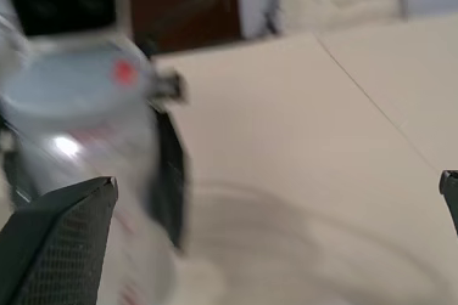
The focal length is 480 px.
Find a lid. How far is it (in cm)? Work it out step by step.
Position in the image: (72, 88)
Endpoints: (1, 104), (151, 72)
Span in the image = sqrt((151 - 1)^2 + (104 - 72)^2) = 153 px
Actual span: about 5.2 cm
Depth = focal length * actual span / span in the image = 480 * 5.2 / 153 = 16.3 cm
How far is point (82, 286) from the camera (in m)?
0.081
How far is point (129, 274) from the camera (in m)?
0.183
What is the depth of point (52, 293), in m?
0.068
